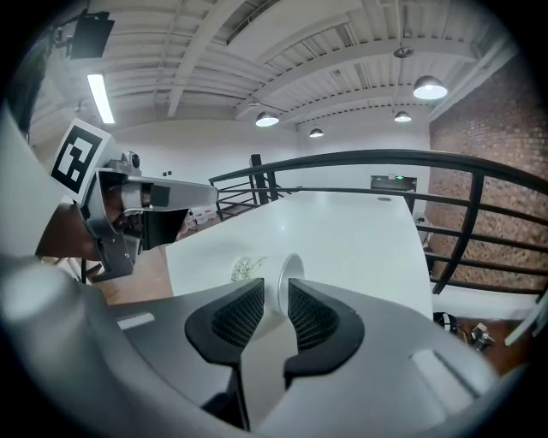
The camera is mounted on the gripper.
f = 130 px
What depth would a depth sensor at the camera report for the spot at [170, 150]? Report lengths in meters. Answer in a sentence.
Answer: The picture puts the spot at [170, 150] at a depth of 2.47m.
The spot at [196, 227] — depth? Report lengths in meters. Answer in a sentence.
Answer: The spot at [196, 227] has a depth from the camera of 2.95m.
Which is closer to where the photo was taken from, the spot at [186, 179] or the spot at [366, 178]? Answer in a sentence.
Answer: The nearer to the camera, of the spot at [186, 179] and the spot at [366, 178], is the spot at [186, 179].
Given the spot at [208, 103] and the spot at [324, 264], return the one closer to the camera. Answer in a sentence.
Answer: Of the spot at [208, 103] and the spot at [324, 264], nearest the camera position is the spot at [324, 264].
